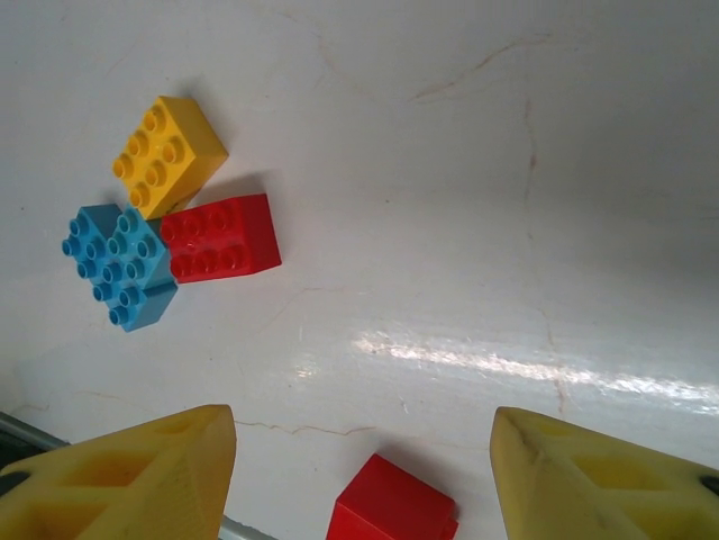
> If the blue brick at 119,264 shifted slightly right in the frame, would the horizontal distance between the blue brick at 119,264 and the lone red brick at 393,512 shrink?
Yes.
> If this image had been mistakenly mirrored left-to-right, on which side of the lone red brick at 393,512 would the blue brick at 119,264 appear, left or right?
Right.
